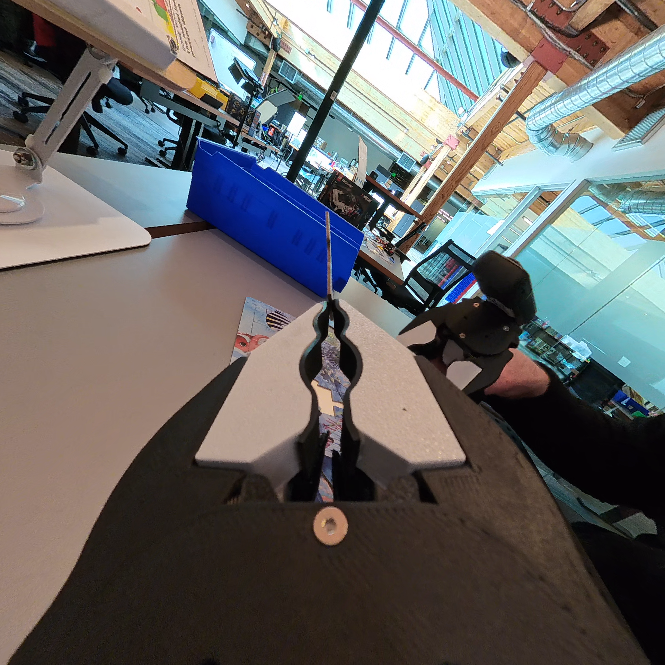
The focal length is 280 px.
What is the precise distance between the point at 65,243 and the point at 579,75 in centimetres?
465.0

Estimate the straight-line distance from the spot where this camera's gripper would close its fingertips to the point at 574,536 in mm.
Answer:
397

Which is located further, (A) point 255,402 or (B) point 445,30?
(B) point 445,30

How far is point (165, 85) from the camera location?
10.47 inches

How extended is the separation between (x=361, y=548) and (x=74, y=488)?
158 mm

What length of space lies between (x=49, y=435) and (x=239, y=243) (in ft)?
1.229

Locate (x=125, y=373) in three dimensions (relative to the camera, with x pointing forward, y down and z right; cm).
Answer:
(18.8, 2.8, -13.9)

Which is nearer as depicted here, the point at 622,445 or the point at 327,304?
the point at 327,304

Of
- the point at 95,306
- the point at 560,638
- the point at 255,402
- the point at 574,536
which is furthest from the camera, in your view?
the point at 574,536

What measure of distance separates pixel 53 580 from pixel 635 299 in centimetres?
363.7

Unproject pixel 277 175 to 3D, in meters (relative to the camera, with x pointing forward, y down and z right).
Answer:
(0.582, -0.328, -0.114)

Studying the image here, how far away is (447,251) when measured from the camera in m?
2.486

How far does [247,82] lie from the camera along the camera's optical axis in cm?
234.1

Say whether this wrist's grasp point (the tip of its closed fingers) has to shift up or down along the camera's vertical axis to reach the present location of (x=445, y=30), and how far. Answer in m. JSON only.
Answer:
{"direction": "up", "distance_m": 4.434}

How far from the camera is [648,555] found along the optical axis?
0.281 meters

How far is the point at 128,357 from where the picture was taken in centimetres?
19.7

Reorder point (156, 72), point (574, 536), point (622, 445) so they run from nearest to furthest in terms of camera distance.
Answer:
point (156, 72), point (574, 536), point (622, 445)

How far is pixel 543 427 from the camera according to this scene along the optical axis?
372mm

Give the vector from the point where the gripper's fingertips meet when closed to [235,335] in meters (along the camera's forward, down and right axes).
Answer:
(0.128, 0.019, -0.098)

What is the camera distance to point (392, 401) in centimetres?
7.9

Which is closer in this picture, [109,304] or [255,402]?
[255,402]

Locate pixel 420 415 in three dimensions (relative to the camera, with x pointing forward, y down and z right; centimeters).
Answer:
(7.4, 2.2, 2.3)

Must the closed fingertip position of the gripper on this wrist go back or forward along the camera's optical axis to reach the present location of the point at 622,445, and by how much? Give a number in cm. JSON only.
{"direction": "forward", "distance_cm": 22.0}

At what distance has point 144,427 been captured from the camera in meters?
0.169

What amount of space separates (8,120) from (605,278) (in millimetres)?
4870

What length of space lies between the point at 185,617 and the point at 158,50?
35.3cm

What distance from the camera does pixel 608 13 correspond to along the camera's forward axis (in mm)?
2596
